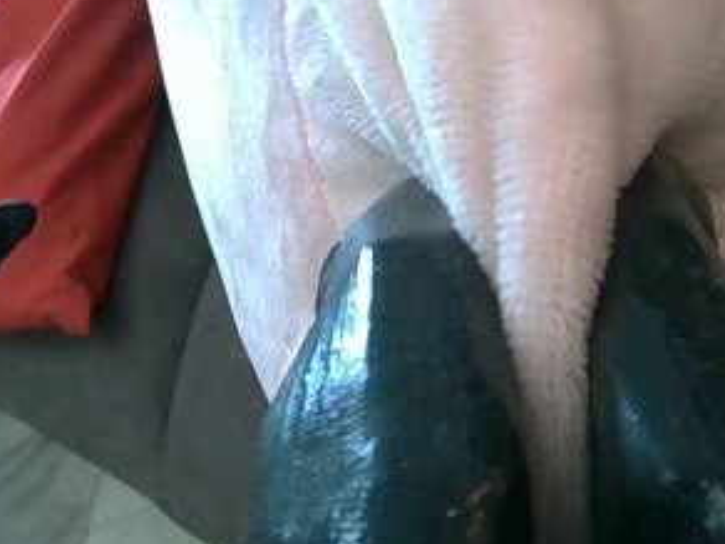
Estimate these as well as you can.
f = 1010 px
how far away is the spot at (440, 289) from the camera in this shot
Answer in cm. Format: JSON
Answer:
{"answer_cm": 6.3}
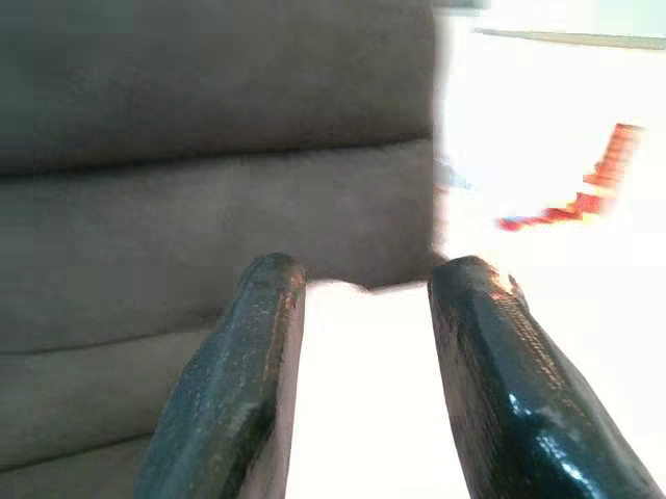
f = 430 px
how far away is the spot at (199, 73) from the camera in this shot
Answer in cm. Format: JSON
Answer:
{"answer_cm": 42.8}
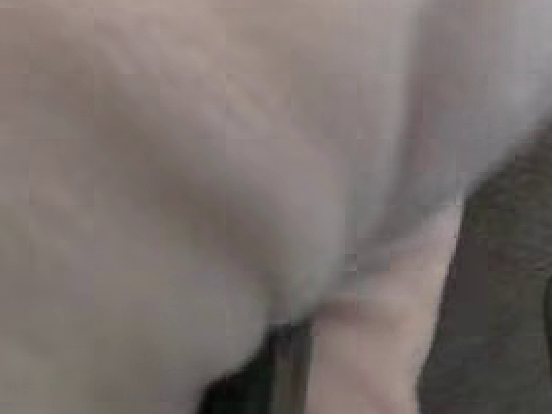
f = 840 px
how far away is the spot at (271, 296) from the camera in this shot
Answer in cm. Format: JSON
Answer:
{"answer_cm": 6.6}
